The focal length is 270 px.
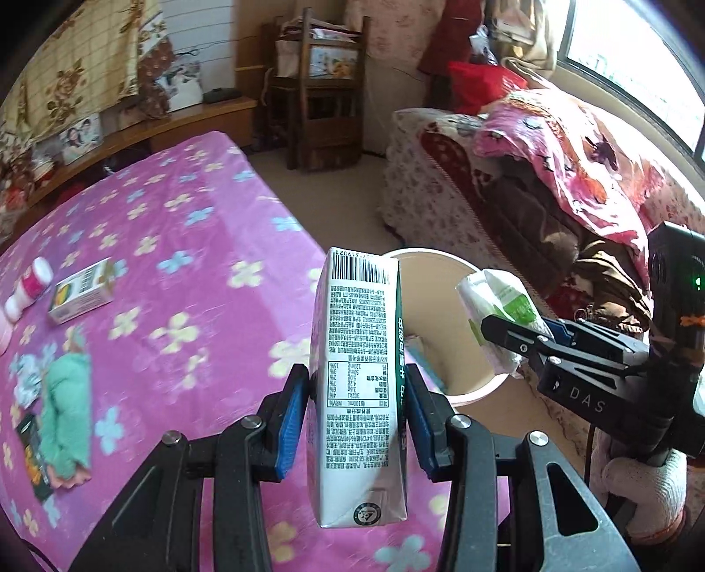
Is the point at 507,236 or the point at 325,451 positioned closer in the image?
the point at 325,451

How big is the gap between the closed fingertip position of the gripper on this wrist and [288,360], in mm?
98

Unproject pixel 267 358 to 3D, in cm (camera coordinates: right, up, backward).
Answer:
(-6.9, -4.6, -21.1)

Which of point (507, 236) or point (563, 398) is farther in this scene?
point (507, 236)

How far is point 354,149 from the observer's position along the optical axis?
4.331 feet

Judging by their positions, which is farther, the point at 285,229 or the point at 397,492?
the point at 285,229

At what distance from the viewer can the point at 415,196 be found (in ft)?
2.643

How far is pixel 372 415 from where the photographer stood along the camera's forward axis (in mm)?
93

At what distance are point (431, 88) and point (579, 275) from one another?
131.0 centimetres

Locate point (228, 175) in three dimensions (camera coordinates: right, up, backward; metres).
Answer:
(-0.210, 0.217, -0.392)

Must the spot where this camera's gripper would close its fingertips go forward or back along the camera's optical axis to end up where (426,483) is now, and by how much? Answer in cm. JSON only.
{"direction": "forward", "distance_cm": 3.2}

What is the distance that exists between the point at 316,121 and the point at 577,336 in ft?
4.406

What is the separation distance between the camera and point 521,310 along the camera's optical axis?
16.6cm

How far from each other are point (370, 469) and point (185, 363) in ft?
0.608

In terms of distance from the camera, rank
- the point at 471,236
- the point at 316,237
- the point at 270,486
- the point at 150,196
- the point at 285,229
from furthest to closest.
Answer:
the point at 316,237 > the point at 471,236 > the point at 150,196 > the point at 285,229 > the point at 270,486

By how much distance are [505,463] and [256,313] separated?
223 millimetres

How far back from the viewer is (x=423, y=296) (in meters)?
0.512

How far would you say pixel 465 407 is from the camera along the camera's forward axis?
63.6 centimetres

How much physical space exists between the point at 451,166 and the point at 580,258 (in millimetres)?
391

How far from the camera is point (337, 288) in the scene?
112mm

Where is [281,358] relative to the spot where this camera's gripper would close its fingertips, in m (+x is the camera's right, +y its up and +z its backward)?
(-0.058, -0.011, -0.083)

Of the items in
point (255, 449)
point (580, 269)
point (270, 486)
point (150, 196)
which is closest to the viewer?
point (255, 449)

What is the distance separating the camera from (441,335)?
565 mm

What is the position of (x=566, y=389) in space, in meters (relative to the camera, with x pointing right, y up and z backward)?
(0.097, -0.040, -0.089)

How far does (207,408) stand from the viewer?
17.7 centimetres

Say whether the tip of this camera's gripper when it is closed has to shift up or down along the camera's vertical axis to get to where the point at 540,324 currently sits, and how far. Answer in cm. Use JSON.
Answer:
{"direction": "up", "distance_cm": 1.9}

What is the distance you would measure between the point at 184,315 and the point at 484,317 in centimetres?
25.6
